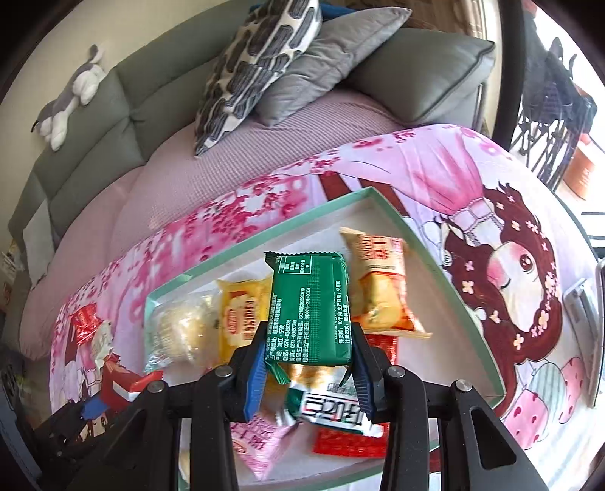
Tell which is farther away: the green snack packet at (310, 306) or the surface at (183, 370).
The more distant is the surface at (183, 370).
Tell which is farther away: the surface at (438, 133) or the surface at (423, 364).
The more distant is the surface at (438, 133).
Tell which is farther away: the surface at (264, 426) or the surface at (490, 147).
The more distant is the surface at (490, 147).
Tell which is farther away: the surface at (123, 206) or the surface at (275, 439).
The more distant is the surface at (123, 206).
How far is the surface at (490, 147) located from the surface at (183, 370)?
Roughly 535 mm.
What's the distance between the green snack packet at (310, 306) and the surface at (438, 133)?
It comes to 370 mm.
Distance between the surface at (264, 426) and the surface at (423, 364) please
About 131 mm.
